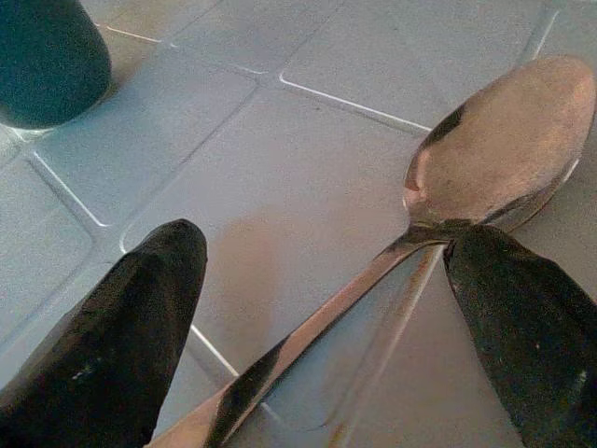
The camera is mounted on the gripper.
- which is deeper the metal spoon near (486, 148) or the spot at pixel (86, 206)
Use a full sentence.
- When the metal spoon near (486, 148) and the spot at pixel (86, 206) are compared by camera distance, the farther is the spot at pixel (86, 206).
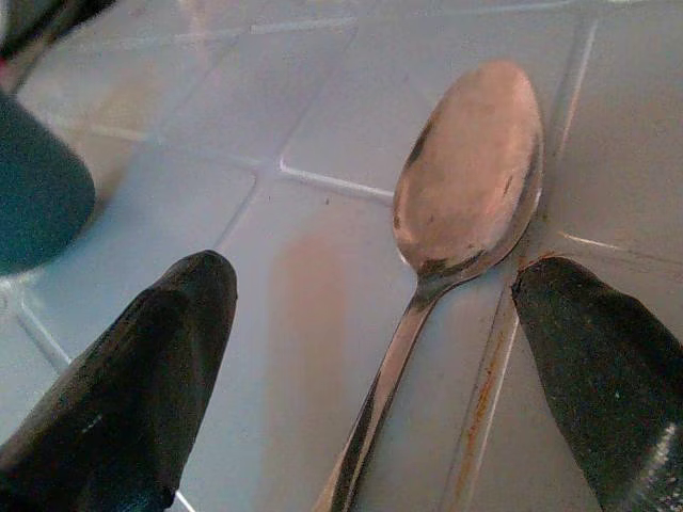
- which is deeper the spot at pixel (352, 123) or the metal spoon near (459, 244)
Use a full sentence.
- When the spot at pixel (352, 123) and the metal spoon near (459, 244) are compared by camera distance, the farther is the spot at pixel (352, 123).
